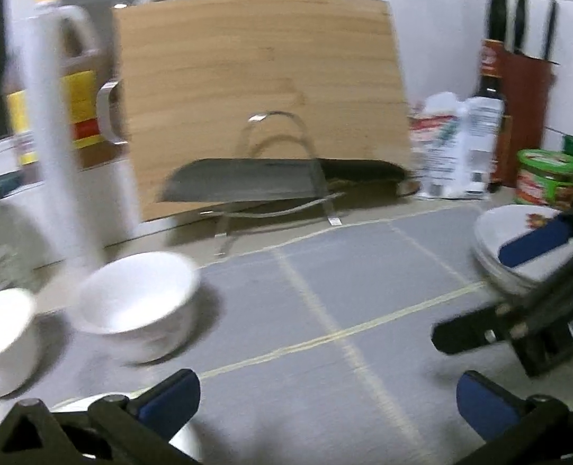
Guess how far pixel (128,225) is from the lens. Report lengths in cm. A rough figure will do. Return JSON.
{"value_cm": 49}
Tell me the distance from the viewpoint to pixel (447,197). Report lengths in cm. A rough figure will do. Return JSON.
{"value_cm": 53}
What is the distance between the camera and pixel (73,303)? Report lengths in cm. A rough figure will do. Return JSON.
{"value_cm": 28}
